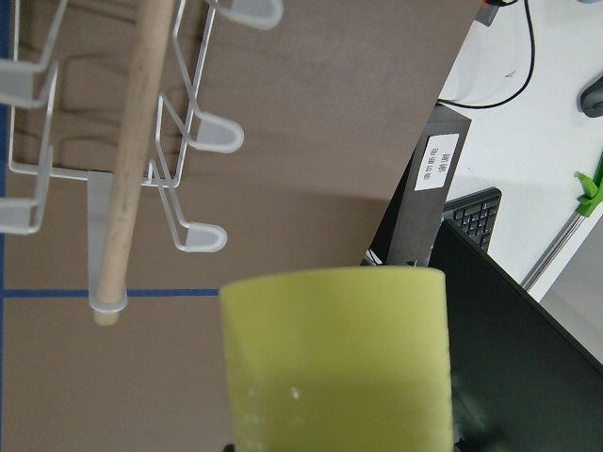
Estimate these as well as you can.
1. From the camera, how far is the spot at x=494, y=56?
[A] 0.294 metres [B] 1.242 metres [C] 0.605 metres [D] 0.143 metres
C
2. How much greater is the camera distance to the spot at x=155, y=180 than to the spot at x=139, y=61?
[A] 0.131 metres [B] 0.328 metres [C] 0.208 metres [D] 0.083 metres
C
3. What depth would a depth sensor at the camera report for the spot at x=44, y=417?
[A] 2.136 metres [B] 0.508 metres [C] 0.248 metres [D] 1.042 metres
B
4. Checking: how far is the spot at x=359, y=160 from my camera right now?
[A] 0.482 metres [B] 1.318 metres [C] 0.797 metres
A
5. Which is further off, the spot at x=566, y=146 or the spot at x=314, y=239?
[A] the spot at x=566, y=146 [B] the spot at x=314, y=239
A
6. What is the true 3D distance from the spot at x=566, y=146 to the spot at x=139, y=61?
[A] 0.152 metres [B] 0.462 metres [C] 0.807 metres [D] 0.265 metres
C
7. Please estimate how far the spot at x=44, y=417 lies from the spot at x=494, y=56.
[A] 0.194 metres [B] 0.378 metres [C] 0.737 metres
C
